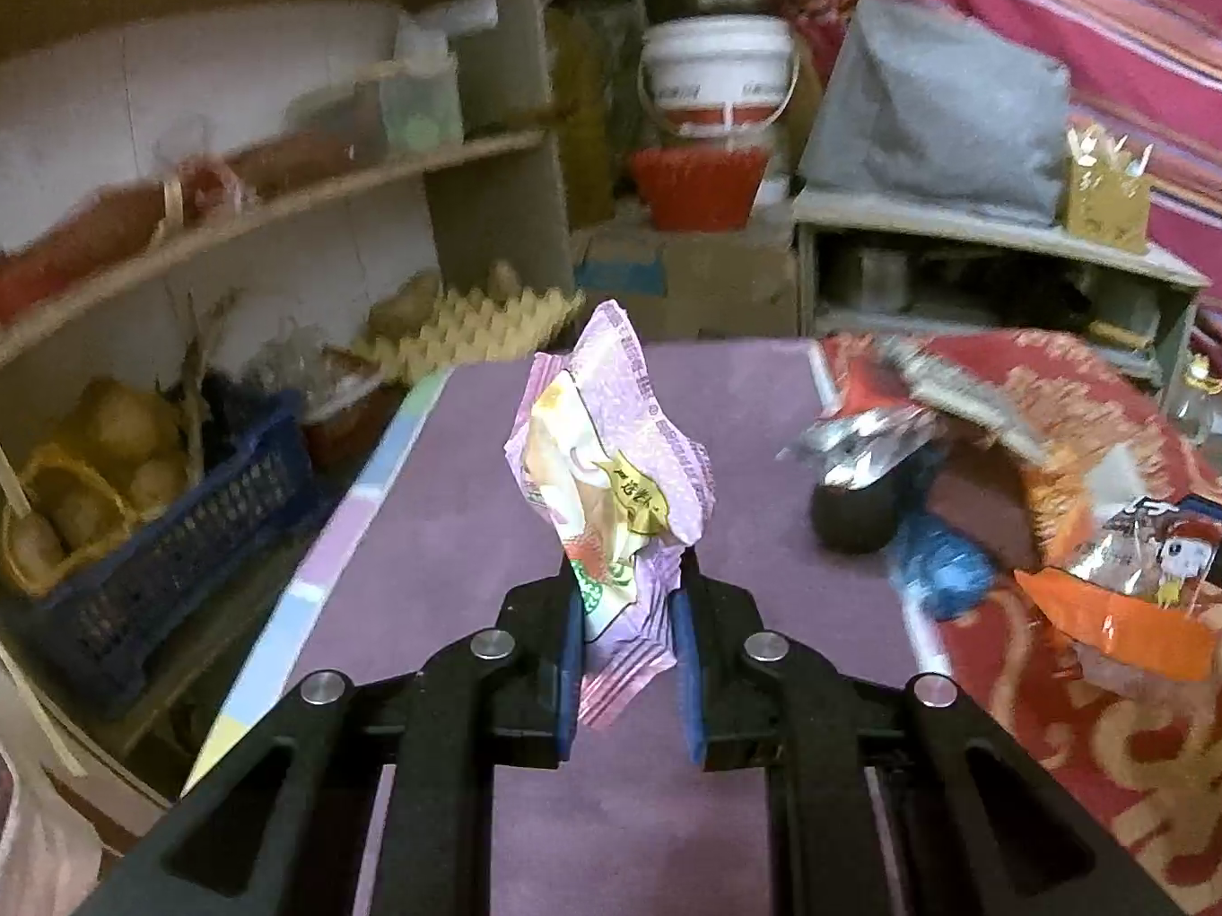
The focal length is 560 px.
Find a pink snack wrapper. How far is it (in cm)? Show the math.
Location: (594, 451)
Endpoints: (555, 528), (713, 483)
Size in the image = √((713 − 555)² + (528 − 483)²) = 164 px
True size ≈ 3.3 cm
Distance from the camera = focal length × true size ÷ size in the image = 560 × 3.3 ÷ 164 = 11.3 cm
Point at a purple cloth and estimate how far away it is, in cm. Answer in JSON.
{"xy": [629, 864], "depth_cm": 15.6}
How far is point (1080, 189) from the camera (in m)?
0.595
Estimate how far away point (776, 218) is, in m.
0.863
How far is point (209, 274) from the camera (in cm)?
51.6
